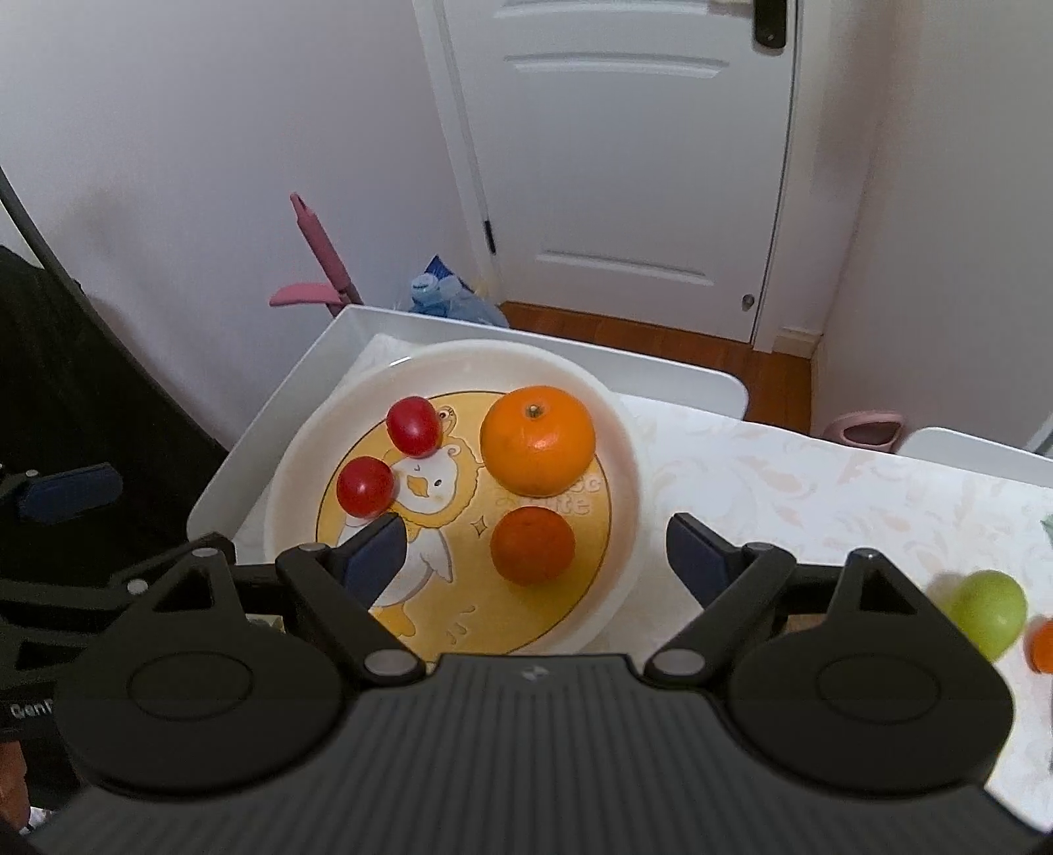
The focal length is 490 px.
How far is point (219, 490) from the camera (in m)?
0.25
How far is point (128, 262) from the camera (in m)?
0.49
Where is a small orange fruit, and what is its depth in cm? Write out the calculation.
Position in the image: (535, 435)
Endpoints: (480, 441), (595, 441)
Size in the image = 595 - 480 = 115 px
Real size ≈ 5.6 cm
Distance = focal length · real size / size in the image = 490 · 5.6 / 115 = 23.9 cm
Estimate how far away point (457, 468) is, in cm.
27.1
